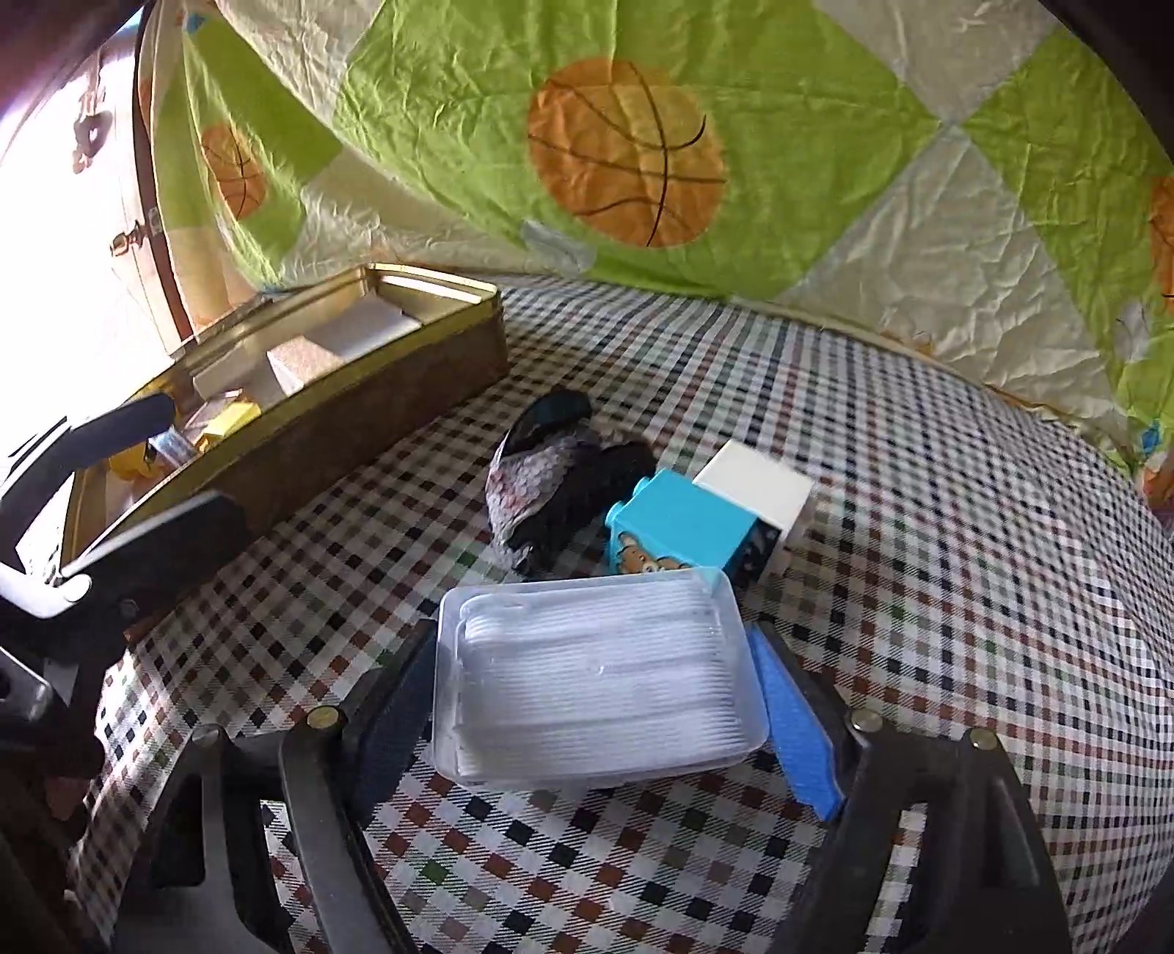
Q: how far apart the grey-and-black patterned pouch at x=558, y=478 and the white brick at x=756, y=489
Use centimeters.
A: 6.9 centimeters
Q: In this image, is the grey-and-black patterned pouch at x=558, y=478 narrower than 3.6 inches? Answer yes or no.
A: yes
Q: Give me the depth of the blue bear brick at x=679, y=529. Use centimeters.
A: 13.6 centimeters
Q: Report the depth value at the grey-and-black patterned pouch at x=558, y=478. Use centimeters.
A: 15.5 centimeters
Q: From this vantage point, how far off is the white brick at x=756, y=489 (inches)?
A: 5.9 inches
